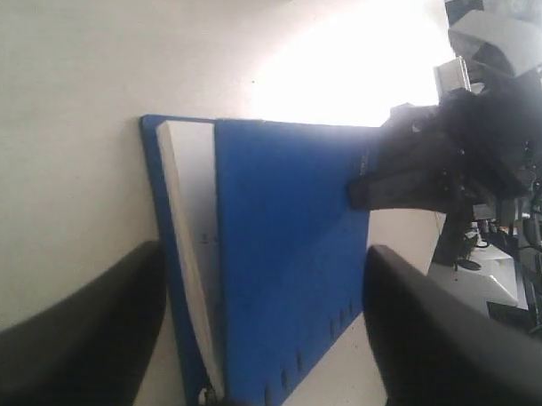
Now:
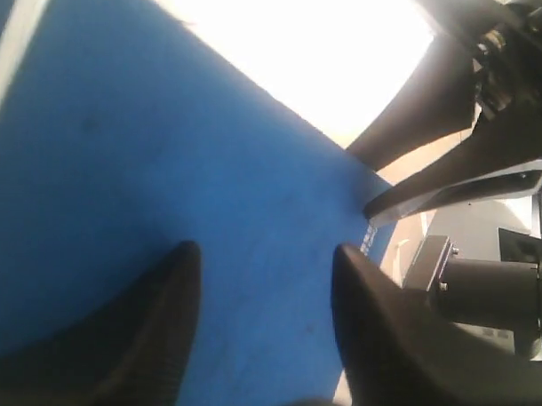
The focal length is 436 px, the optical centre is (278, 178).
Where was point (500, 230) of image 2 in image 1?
[490, 304]
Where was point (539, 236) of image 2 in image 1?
[525, 306]
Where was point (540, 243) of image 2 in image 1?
[528, 315]
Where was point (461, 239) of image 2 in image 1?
hidden
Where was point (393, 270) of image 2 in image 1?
hidden
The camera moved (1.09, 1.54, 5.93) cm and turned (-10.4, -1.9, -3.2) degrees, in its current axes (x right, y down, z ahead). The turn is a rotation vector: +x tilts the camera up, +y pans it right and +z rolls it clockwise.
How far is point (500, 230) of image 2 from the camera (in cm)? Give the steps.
In image 1: (490, 304)
Lens distortion: small
Without the rotation = (490, 304) rotated by (10.4, 1.9, 3.2) degrees = (495, 235)
Disparity in x = 495 − 500 = -5 px, too small to triangulate
Depth by eye ≈ 119.1 cm
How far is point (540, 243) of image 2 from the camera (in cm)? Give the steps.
In image 1: (528, 315)
Lens distortion: small
Without the rotation = (528, 315) rotated by (10.4, 1.9, 3.2) degrees = (531, 247)
Disparity in x = 531 − 540 = -9 px, too small to triangulate
Depth by eye ≈ 115.9 cm
